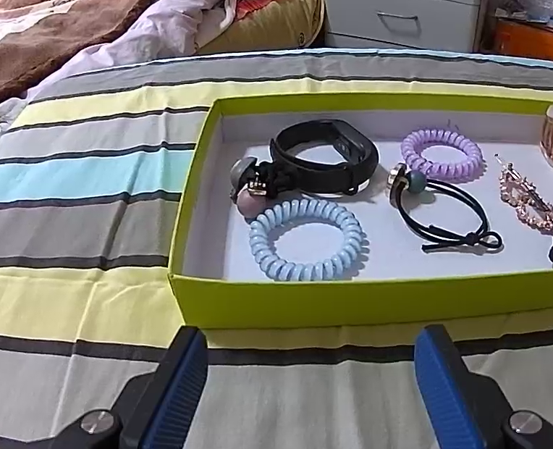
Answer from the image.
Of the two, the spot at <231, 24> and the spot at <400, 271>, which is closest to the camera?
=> spot at <400, 271>
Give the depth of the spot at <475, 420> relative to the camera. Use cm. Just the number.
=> 7
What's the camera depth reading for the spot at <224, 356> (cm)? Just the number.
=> 18
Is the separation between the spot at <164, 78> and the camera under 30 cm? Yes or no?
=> No.
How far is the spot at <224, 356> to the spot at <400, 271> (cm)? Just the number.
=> 9
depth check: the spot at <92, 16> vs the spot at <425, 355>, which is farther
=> spot at <92, 16>
